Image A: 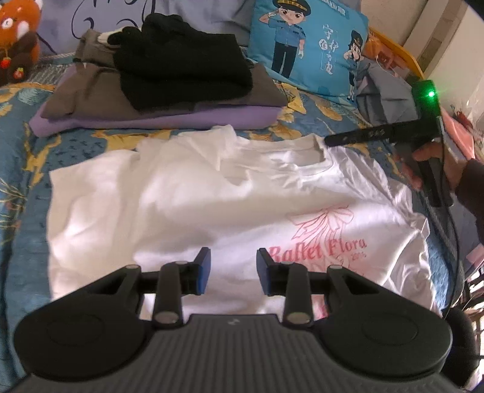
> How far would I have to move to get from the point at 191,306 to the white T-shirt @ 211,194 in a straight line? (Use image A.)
11.0 cm
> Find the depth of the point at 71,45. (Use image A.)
36.5 cm
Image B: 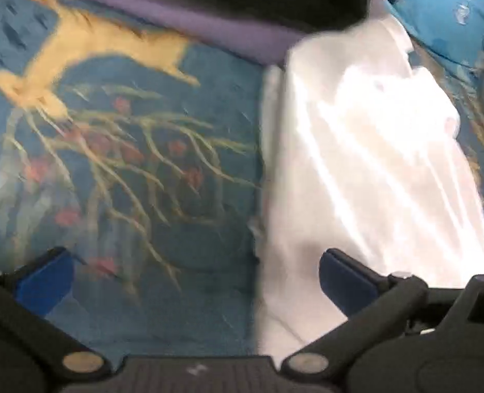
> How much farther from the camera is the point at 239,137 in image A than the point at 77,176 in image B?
11.2 cm
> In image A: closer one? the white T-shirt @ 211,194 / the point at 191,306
the point at 191,306
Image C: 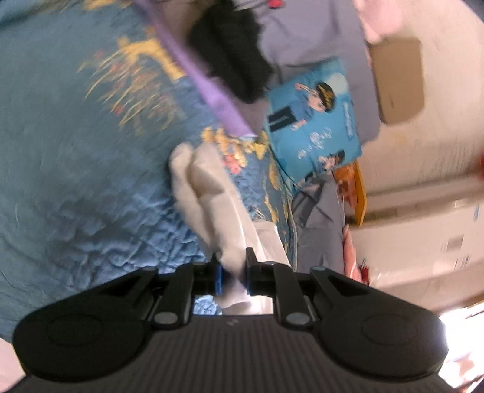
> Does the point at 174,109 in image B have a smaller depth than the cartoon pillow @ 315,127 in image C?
yes
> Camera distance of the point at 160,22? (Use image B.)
22.3 cm
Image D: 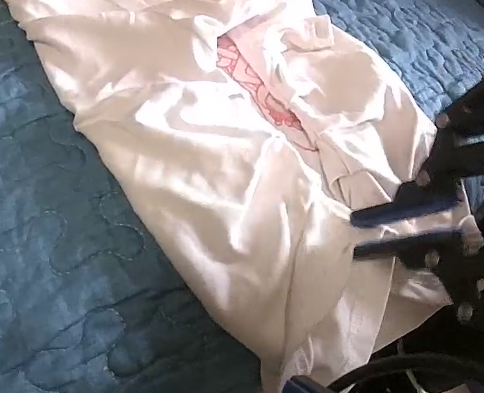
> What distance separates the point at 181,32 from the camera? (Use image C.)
23.4 cm
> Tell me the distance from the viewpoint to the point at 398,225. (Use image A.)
28.8 cm
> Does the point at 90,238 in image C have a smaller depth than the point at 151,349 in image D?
yes
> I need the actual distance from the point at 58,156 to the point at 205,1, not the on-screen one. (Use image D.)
15.9 cm
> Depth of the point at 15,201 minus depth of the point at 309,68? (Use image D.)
-8.2 cm
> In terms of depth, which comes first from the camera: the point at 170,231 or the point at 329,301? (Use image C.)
the point at 329,301
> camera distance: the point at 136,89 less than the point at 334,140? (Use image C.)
yes
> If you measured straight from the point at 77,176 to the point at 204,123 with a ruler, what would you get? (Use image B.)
8.1 cm
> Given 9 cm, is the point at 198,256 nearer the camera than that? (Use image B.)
no
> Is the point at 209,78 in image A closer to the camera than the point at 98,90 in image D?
yes
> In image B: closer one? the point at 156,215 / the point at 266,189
the point at 156,215
